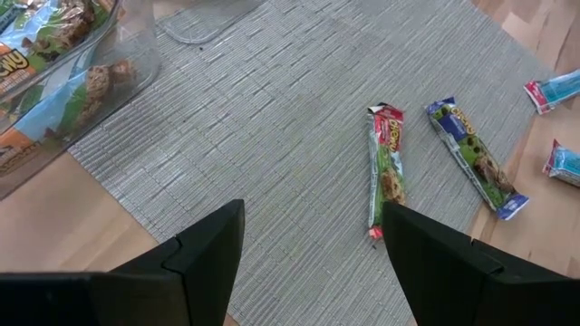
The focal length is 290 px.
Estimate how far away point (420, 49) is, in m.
0.378
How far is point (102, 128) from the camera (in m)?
0.263
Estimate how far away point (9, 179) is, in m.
0.229
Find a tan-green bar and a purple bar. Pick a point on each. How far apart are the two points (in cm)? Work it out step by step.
Tan-green bar: pixel (387, 172), depth: about 28.5 cm
Purple bar: pixel (476, 158), depth: about 31.9 cm
Offset across the image: about 11.0 cm
Depth offset = 31.9 - 28.5 = 3.4 cm
Total distance = sqrt(offset across the image^2 + depth offset^2) = sqrt(11.0^2 + 3.4^2) = 11.5 cm
